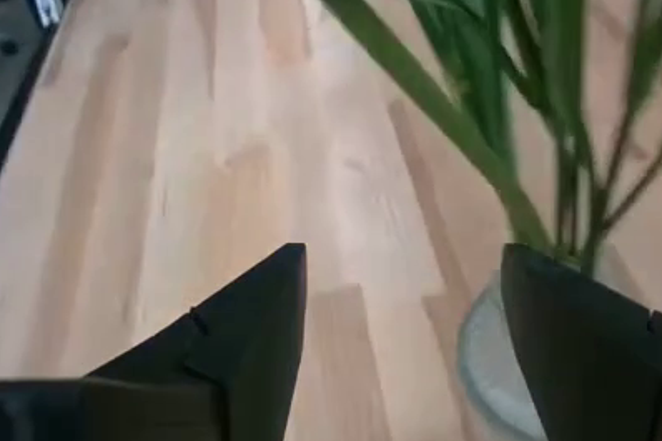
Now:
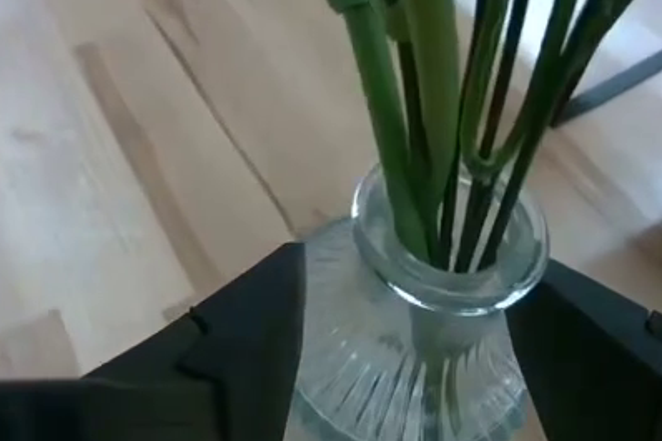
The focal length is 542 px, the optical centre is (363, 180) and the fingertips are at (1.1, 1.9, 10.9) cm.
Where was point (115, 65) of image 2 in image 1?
[414, 117]
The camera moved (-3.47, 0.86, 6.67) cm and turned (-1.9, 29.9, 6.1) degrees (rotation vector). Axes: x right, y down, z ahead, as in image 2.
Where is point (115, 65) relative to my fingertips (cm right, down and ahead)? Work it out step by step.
In image 1: (414, 117)
Lens distortion: small
With the camera's turn undone = (414, 117) rotated by (1.9, -29.9, -6.1) degrees = (107, 102)
Shift in y = 102 - 65 = 37 px
Pixels from centre = 102 - 180 = -78 px
Depth = (focal length * move down - pixels from centre * move ahead) / shift = (542 * 0.86 - (-78) * 6.67) / 37 = (466.12 - (-520.26)) / 37 = 986.38 / 37 = 26.7 cm
Right of the camera = (x - centre x) * depth / focal length = (115 - 363) * 26.7 / 542 = -12.2 cm
Down from the camera = (y - centre y) * depth / focal length = (65 - 180) * 26.7 / 542 = -5.7 cm
From the fingertips = (right, down, depth) - fingertips = (-12.2, -5.7, 26.7) - (1.1, 1.9, 10.9) = (-13.3, -7.6, 15.8) cm
Between the fingers? no
